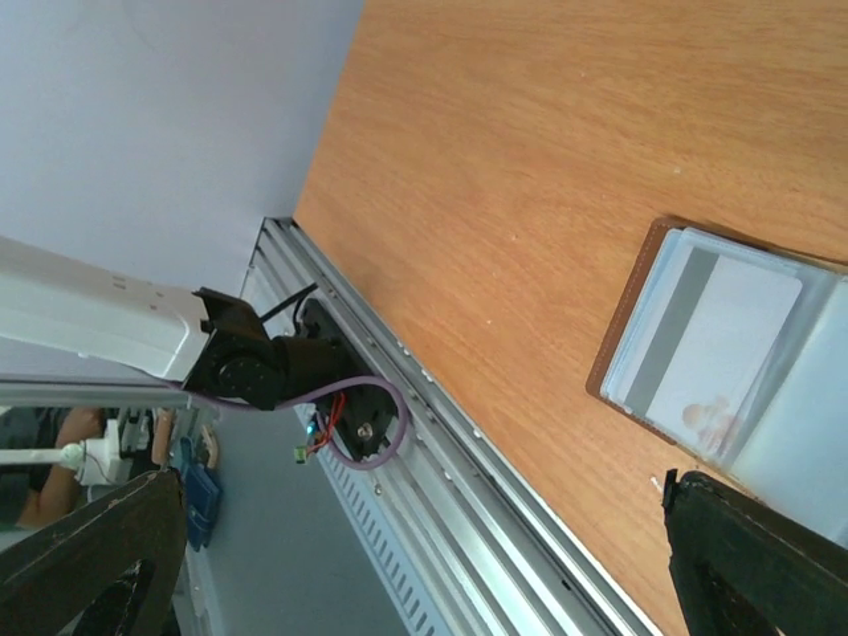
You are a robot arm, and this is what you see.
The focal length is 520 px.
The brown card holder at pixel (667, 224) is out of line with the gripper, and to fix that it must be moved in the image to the left.
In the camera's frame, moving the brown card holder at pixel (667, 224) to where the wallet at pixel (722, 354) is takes 0.9 centimetres right, 6.4 centimetres down and 3.4 centimetres back.
